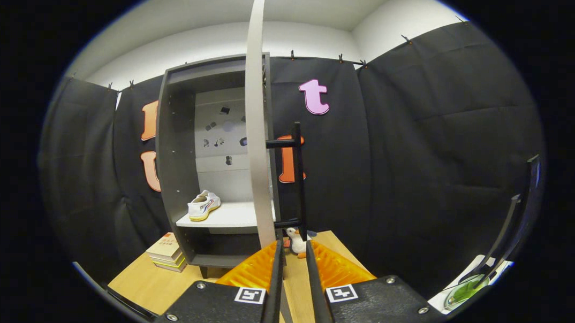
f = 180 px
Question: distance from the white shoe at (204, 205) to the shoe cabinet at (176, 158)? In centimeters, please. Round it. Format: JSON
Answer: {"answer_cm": 22}

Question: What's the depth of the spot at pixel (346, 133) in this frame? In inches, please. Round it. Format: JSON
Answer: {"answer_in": 40}

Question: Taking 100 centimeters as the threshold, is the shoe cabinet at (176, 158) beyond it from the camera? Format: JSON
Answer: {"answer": false}

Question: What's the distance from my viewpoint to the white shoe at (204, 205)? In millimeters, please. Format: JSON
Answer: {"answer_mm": 510}

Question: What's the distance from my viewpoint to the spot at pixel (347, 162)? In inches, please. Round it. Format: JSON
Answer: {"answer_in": 40}

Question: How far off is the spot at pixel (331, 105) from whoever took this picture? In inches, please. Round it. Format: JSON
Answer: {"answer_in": 40}

